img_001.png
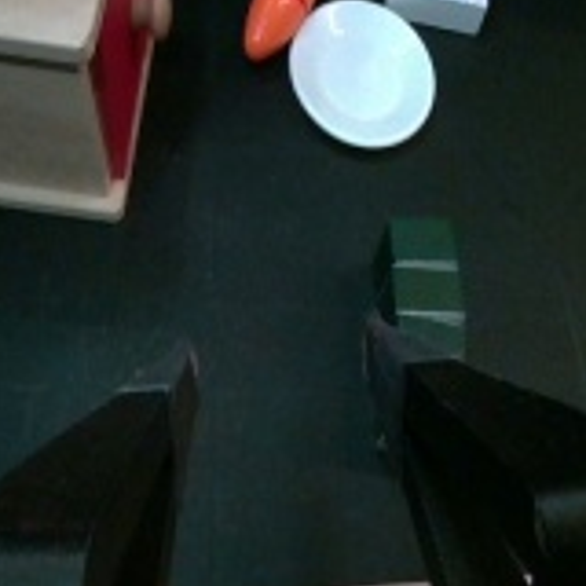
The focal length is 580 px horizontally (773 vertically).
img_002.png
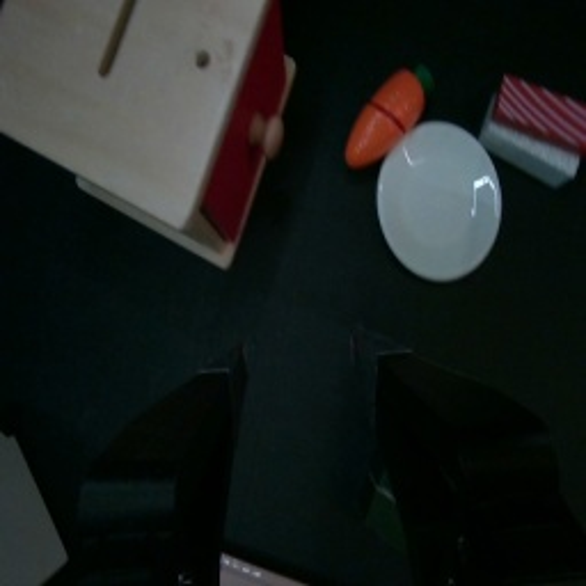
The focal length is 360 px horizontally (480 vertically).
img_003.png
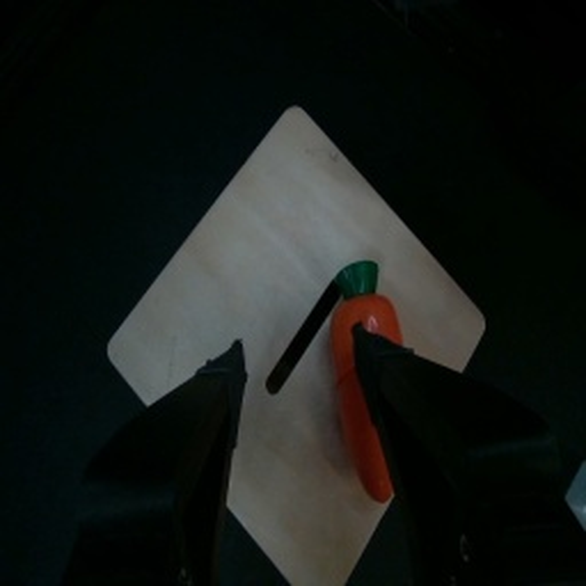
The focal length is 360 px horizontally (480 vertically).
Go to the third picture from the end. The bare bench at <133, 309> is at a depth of 13.0 in.
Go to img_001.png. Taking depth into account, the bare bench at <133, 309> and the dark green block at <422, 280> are 6.4 in apart.
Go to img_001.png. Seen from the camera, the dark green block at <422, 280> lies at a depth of 12.1 in.
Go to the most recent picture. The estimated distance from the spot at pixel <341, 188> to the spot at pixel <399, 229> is 1.5 in.
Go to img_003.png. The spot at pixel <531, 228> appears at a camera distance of 13.5 in.
